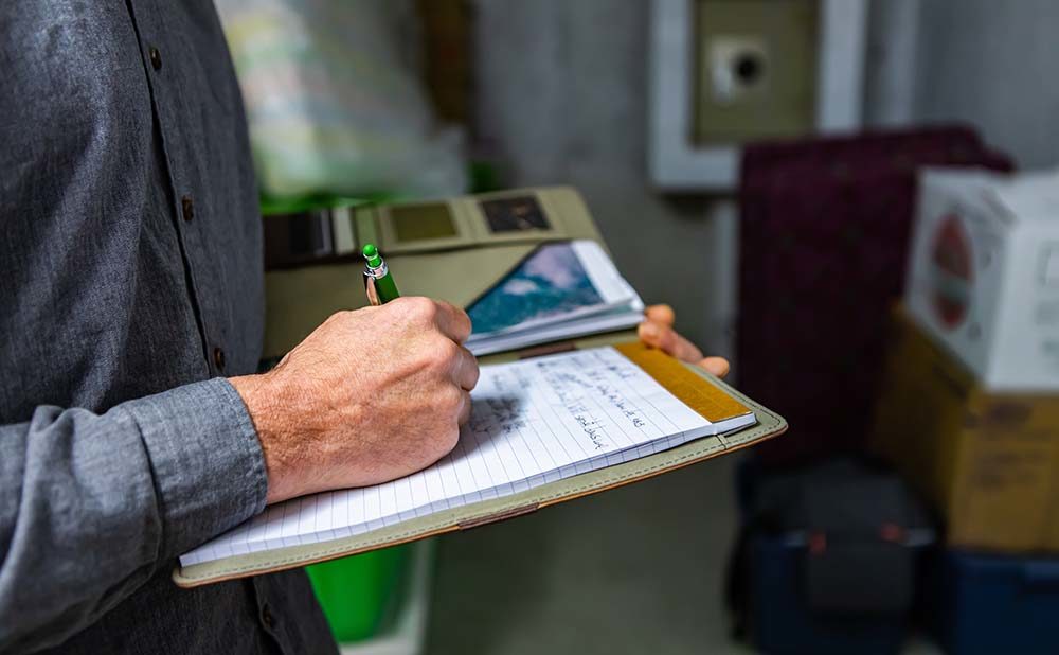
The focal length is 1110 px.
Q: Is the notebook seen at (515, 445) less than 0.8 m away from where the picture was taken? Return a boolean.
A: True
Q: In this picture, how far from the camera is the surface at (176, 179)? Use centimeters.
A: ~55.9 cm
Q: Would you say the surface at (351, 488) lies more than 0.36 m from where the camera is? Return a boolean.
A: True
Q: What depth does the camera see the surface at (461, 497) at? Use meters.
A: ~0.502 m
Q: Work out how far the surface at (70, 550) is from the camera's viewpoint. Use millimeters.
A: ~457 mm
